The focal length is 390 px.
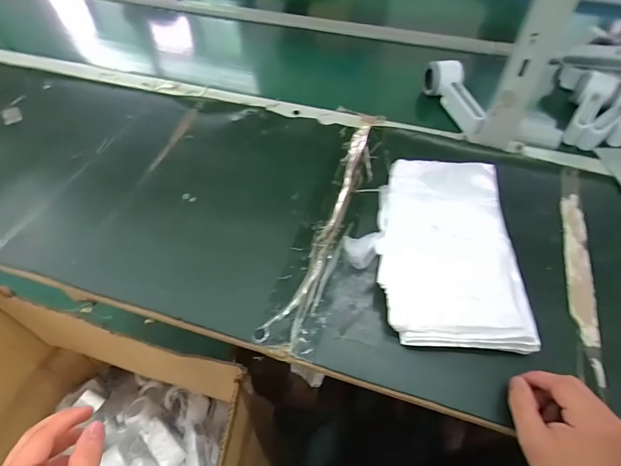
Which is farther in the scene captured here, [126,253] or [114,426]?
[114,426]

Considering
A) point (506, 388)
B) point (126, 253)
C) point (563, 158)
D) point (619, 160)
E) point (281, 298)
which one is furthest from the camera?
point (619, 160)

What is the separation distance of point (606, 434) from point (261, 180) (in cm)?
49.1

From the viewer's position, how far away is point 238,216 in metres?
0.57

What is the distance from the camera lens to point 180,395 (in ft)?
2.33

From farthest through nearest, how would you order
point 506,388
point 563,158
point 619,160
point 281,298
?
point 619,160
point 563,158
point 281,298
point 506,388

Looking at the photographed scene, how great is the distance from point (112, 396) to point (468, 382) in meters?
0.69

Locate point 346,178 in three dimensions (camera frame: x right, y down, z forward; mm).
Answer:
(53, -81, 572)

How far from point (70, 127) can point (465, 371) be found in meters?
0.71

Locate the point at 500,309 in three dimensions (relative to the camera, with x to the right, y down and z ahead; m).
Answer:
(0.200, 0.080, 0.406)

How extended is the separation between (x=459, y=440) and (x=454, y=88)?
617mm

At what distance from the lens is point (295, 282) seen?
477mm

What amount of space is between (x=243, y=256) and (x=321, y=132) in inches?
9.58

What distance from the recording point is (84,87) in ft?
2.42

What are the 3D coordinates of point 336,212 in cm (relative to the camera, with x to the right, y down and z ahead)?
(3.5, -2.9, 53.1)

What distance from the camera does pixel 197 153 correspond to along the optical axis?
61.4 cm

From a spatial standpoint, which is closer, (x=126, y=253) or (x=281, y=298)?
(x=281, y=298)

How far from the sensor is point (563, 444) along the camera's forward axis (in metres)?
0.33

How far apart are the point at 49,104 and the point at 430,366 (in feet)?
2.52

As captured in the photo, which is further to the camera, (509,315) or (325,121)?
(325,121)

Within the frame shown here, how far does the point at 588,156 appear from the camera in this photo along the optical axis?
602 mm

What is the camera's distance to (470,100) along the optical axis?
637 mm

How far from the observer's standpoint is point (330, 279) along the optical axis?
18.78 inches
